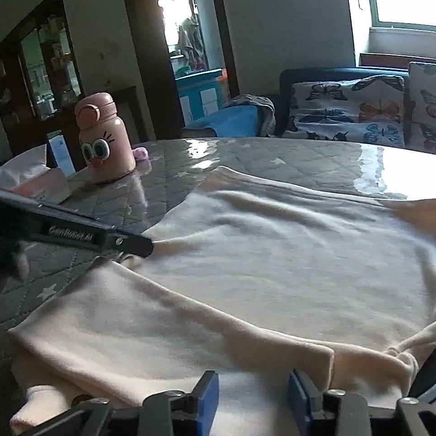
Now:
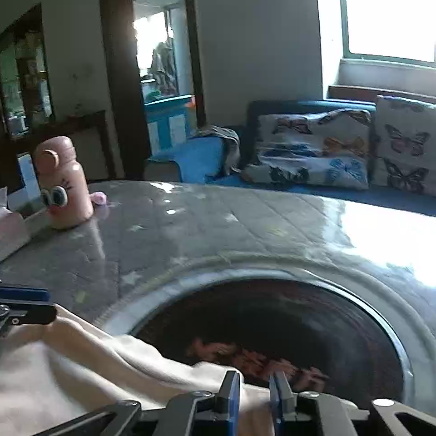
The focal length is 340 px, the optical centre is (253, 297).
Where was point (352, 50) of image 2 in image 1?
[381, 18]
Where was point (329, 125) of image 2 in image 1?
[363, 90]
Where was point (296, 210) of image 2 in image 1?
[343, 154]
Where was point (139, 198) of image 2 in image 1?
[182, 152]
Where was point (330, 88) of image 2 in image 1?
[362, 56]
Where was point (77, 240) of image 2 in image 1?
[121, 189]
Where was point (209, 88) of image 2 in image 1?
[240, 59]
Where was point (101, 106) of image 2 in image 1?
[131, 82]
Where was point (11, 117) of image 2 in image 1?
[39, 101]
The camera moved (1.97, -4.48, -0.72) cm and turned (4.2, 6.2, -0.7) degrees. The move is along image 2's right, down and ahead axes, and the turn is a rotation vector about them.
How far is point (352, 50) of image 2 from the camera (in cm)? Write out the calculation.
In image 1: (381, 18)
Lens distortion: too large to triangulate
Estimated depth: about 194.7 cm
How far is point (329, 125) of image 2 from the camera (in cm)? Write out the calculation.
In image 1: (363, 90)
Lens distortion: too large to triangulate
Estimated depth: about 151.6 cm
